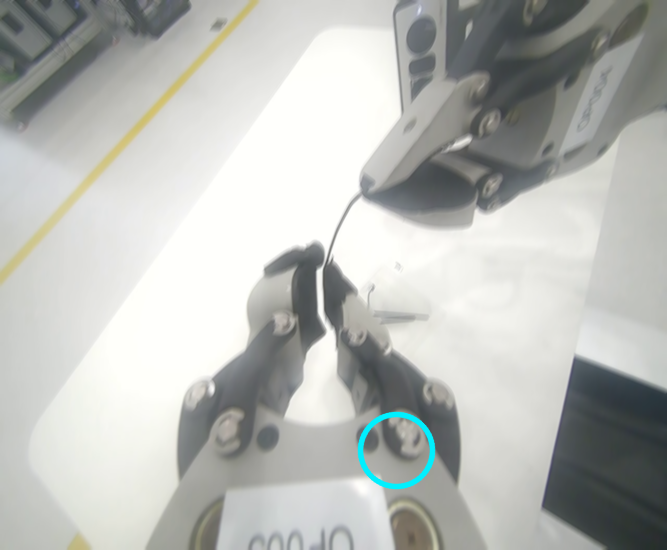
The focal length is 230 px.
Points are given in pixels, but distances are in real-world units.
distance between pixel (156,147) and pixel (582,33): 212.1 cm
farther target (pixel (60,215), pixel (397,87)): Pixel (60,215)
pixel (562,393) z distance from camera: 25.1 cm
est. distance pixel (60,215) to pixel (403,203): 234.4 cm
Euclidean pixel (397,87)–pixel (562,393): 54.7 cm
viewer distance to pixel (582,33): 7.4 cm
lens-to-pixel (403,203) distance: 9.9 cm
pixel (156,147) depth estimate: 161.2 cm
